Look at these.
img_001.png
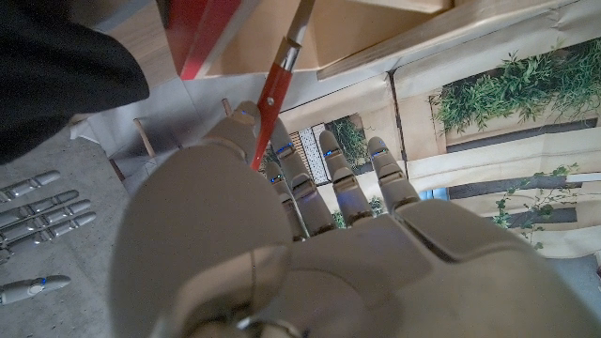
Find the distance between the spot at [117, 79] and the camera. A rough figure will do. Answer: 17 centimeters.
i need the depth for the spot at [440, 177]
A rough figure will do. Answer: 47 centimeters.
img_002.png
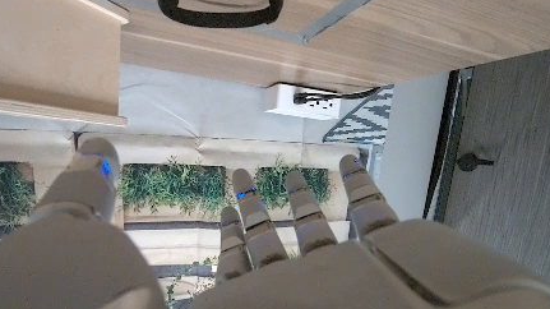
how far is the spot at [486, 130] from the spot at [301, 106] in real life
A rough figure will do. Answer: 142 centimeters.
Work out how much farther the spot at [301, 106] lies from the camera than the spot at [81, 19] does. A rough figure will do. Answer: 34 centimeters.
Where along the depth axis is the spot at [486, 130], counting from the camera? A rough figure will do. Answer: 161 centimeters.
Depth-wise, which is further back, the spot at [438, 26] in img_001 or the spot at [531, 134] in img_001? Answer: The spot at [531, 134] in img_001.
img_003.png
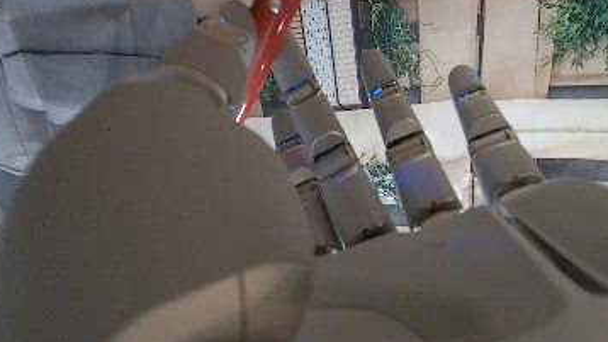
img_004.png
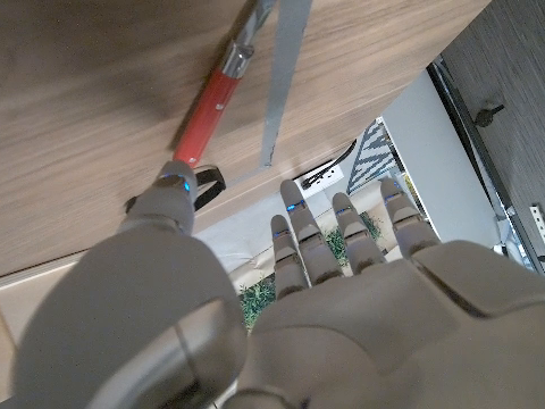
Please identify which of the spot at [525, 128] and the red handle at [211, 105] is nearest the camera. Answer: The red handle at [211, 105].
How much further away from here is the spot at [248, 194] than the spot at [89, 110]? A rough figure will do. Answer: 37 centimeters.
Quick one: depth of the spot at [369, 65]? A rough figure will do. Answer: 23 centimeters.
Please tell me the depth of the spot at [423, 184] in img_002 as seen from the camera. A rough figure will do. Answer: 183 centimeters.
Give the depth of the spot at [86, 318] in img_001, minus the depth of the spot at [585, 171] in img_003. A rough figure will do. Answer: 17 centimeters.
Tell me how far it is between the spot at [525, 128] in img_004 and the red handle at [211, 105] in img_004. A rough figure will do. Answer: 175 centimeters.
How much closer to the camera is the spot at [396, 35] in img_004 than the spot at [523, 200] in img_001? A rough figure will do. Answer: 24 centimeters.
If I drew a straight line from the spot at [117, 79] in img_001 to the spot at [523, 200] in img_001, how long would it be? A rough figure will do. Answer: 70 centimeters.
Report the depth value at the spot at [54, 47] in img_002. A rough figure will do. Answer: 24 centimeters.
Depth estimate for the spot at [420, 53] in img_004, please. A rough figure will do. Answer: 26 centimeters.
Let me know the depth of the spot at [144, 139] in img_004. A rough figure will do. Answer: 17 centimeters.
